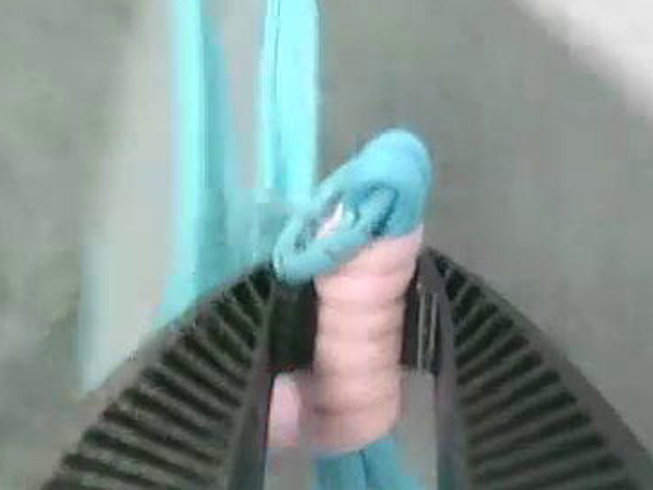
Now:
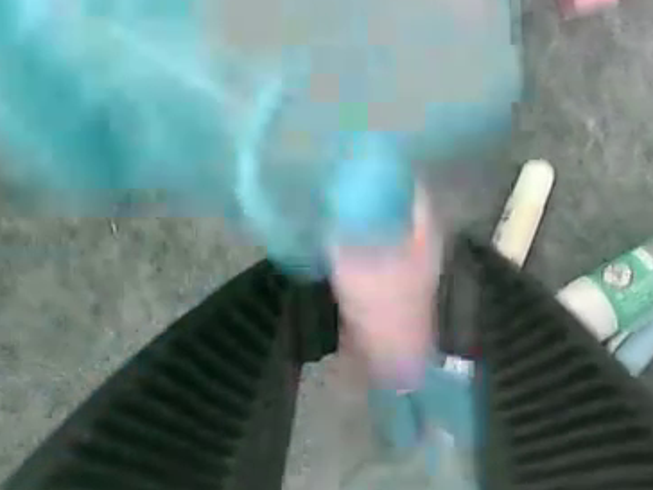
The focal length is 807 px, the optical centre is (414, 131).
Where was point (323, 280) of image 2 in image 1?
moved
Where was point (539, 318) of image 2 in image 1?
on the gripper
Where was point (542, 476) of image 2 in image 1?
on the gripper
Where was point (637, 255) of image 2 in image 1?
out of view
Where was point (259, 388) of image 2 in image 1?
on the gripper
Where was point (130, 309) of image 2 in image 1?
out of view
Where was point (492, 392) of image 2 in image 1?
on the gripper
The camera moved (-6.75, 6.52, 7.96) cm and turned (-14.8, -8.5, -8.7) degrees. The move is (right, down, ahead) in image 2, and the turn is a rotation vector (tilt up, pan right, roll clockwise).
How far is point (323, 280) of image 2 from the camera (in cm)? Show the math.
In image 1: it moved, so can't triangulate
Estimated depth ≈ 12.2 cm
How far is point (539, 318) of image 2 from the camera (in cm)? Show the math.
In image 1: it moves with the camera, so can't triangulate
Estimated depth ≈ 11.2 cm
